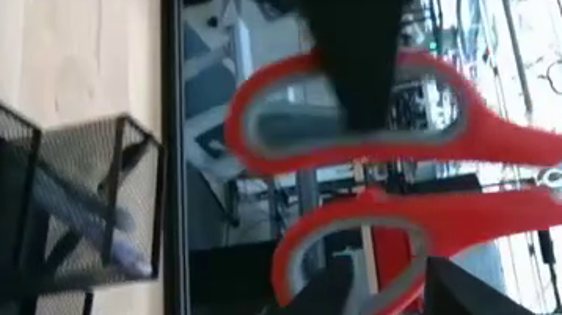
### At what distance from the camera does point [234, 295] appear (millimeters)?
Around 2187 millimeters.

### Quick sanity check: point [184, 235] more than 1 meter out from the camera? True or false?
false

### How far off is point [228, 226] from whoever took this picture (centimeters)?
258.2 centimeters.

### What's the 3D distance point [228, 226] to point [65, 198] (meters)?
Around 2.269 meters.

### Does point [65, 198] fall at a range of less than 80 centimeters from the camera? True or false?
true

